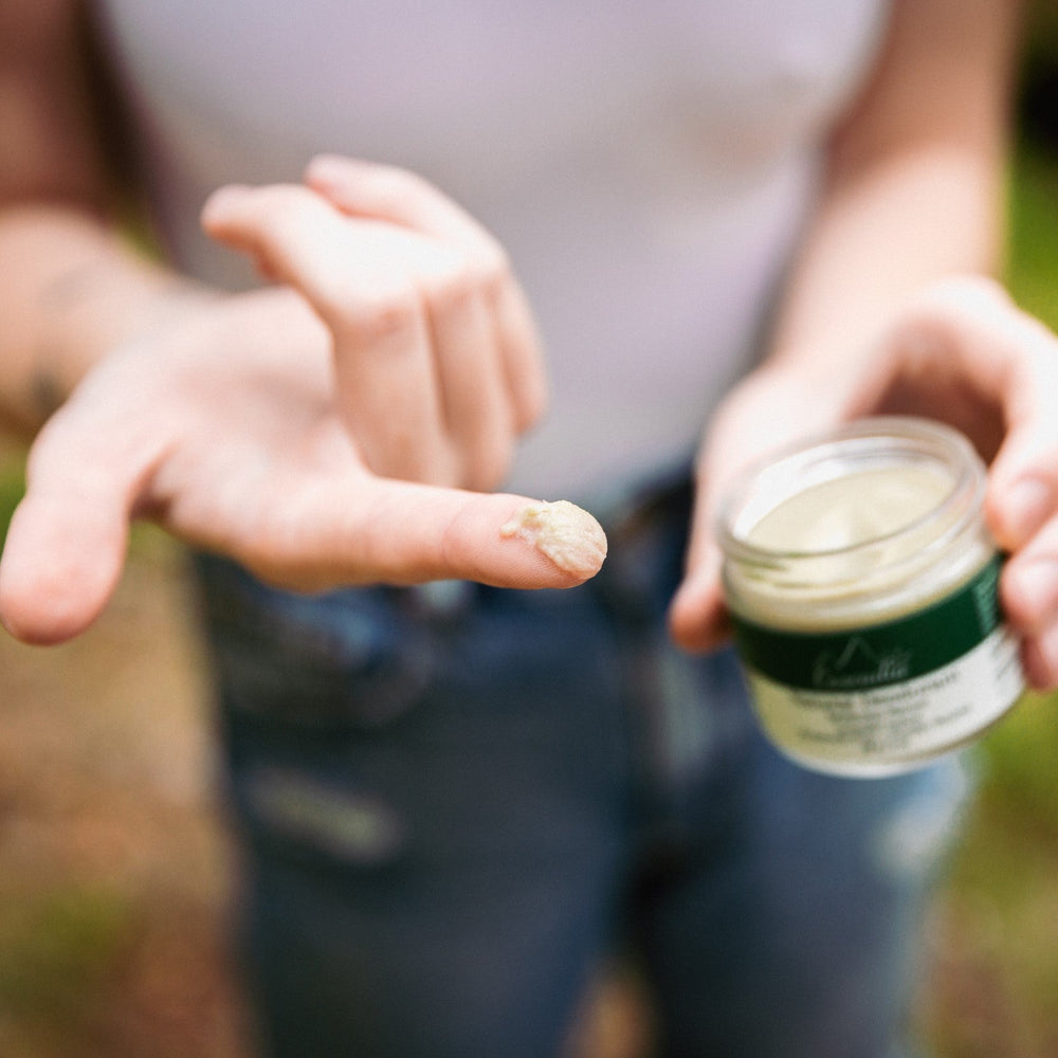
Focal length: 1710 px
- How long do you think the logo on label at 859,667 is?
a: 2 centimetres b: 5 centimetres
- a
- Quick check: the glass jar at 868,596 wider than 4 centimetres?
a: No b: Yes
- b
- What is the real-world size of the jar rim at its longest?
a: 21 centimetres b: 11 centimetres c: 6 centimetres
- c
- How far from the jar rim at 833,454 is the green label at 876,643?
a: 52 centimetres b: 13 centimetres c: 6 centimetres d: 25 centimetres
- c
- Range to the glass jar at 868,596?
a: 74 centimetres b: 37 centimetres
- b
